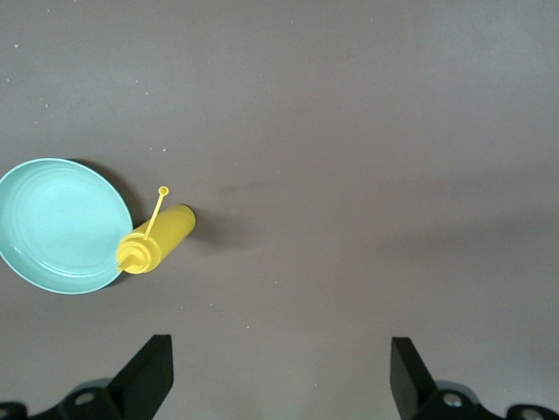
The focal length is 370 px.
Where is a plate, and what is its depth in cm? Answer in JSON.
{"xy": [64, 218], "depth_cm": 53.2}
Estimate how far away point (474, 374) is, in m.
0.610
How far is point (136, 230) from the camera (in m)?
0.414
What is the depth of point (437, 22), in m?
0.480
